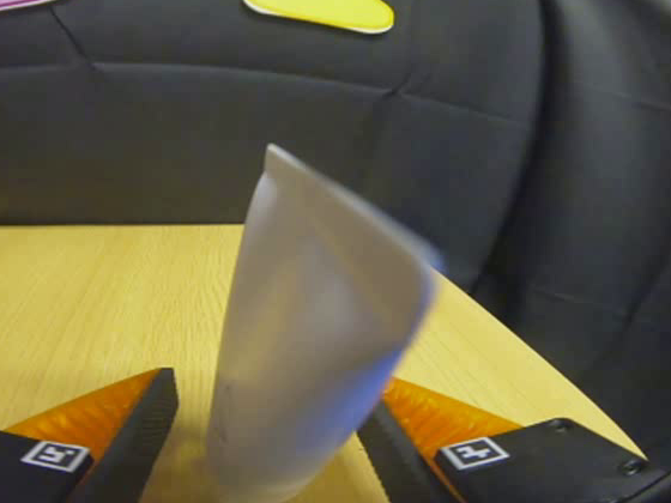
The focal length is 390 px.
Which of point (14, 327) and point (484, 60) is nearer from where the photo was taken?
point (14, 327)

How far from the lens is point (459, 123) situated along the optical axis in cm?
50.1

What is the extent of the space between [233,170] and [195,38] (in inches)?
6.86

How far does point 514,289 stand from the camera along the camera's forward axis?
69.8 centimetres

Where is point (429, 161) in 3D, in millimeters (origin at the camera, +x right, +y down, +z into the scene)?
(138, -143, 520)

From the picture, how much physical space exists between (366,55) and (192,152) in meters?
0.236

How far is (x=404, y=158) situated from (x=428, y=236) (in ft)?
0.589

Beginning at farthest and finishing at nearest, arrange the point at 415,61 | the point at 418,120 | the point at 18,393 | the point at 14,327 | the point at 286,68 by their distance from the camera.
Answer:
the point at 418,120 > the point at 415,61 > the point at 286,68 > the point at 14,327 > the point at 18,393

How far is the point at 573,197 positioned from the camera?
22.46 inches

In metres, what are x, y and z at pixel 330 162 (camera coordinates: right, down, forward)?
(-0.004, -0.124, 0.457)

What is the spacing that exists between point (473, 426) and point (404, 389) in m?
0.035

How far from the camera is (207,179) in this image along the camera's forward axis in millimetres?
406

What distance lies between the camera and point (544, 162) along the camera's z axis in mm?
581

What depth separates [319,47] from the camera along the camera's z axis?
14.04 inches

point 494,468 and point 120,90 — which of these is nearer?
point 494,468

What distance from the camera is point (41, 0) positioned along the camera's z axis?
7.73 inches

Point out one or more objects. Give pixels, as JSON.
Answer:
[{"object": "tube", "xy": [306, 333]}]

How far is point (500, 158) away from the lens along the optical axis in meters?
0.579
